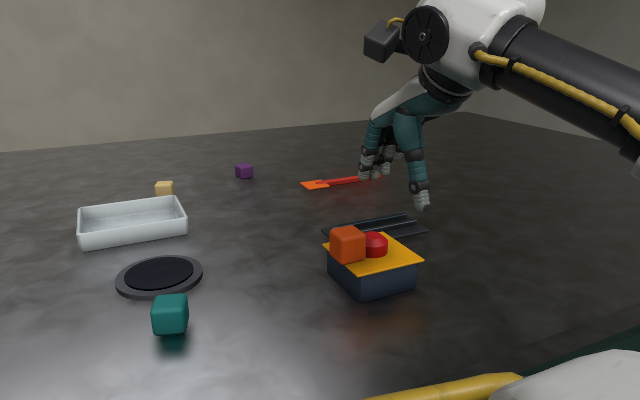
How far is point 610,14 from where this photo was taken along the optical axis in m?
3.438

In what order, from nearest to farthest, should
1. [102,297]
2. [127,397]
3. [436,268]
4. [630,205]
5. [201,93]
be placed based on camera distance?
[127,397], [102,297], [436,268], [630,205], [201,93]

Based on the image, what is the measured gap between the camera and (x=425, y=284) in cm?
67.7

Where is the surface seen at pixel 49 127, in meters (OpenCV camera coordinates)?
(-2.041, -0.547, 3.500)

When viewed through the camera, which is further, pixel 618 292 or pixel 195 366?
pixel 618 292

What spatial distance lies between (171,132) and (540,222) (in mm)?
3484

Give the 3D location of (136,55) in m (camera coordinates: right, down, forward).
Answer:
(-1.424, -1.121, 3.600)

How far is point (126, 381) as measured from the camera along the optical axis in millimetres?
489

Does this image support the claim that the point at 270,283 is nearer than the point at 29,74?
Yes

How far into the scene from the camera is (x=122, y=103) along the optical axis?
366.3 centimetres

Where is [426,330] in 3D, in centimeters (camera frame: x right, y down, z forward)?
(13.1, 16.1, 57.2)

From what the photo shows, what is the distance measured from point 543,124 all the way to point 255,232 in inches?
154.72

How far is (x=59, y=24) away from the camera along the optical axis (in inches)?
131.01

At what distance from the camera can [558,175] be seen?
3.902 ft

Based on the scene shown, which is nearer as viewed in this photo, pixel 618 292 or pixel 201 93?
pixel 618 292

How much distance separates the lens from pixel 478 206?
0.978 metres

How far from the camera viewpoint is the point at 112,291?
658mm

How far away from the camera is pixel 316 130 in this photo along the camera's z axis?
173.0cm

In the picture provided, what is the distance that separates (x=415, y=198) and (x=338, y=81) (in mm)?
4051

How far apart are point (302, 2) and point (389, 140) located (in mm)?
3806

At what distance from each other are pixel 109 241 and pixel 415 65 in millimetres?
4389

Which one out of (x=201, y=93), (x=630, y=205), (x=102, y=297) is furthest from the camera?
(x=201, y=93)

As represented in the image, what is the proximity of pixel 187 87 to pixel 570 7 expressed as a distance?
10.373 feet
